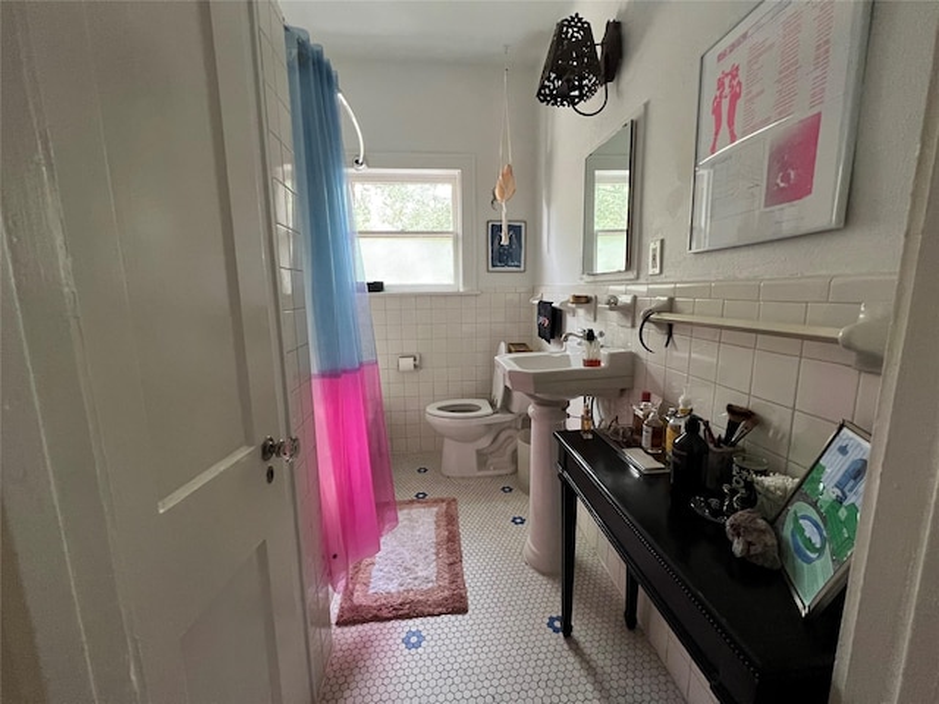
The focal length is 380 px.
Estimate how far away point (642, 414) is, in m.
1.241
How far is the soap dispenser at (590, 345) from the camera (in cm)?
156.3
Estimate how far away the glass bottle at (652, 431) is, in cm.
115.3
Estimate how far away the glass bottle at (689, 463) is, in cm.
91.0
